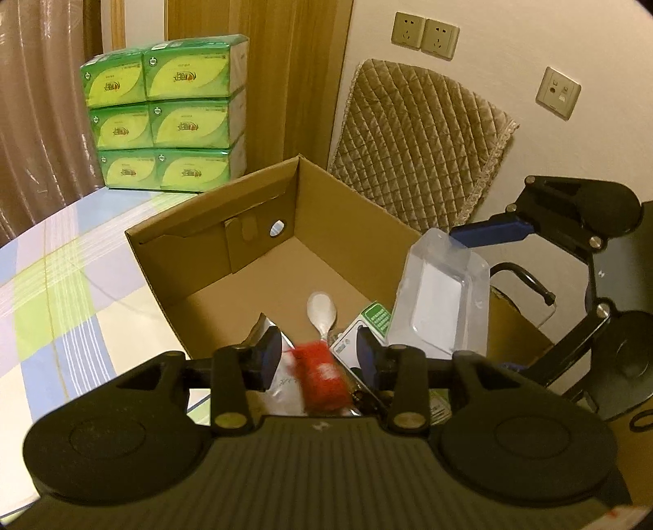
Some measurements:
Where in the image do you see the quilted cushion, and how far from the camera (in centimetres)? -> (x=420, y=143), 62.0 cm
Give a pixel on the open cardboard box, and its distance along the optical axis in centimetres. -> (x=262, y=213), 33.5 cm
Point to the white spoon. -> (x=323, y=311)
